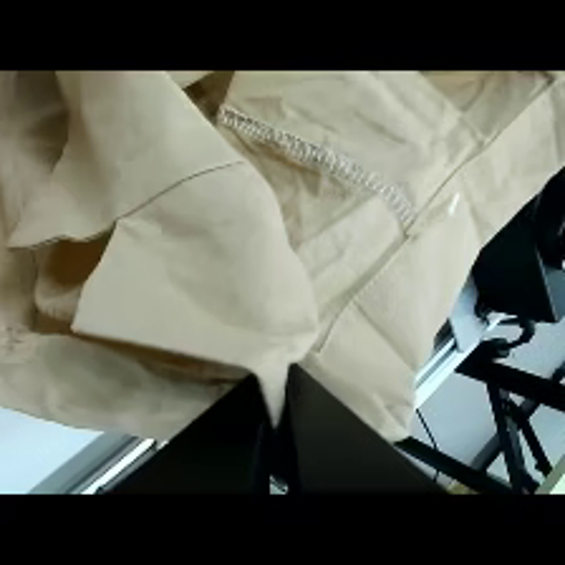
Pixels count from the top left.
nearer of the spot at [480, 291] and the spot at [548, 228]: spot at [548, 228]
